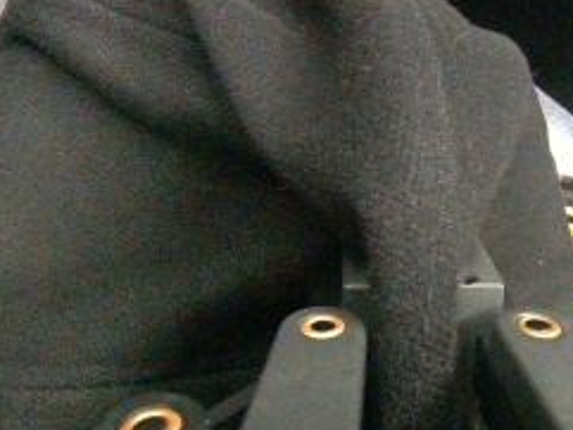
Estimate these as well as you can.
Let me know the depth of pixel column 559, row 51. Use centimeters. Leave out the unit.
138.1
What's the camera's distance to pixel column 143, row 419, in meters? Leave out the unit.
0.062
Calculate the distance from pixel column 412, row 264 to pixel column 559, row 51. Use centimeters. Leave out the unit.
157.8
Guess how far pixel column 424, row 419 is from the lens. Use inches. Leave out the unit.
2.9
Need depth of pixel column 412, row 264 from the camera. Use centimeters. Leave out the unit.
7.8
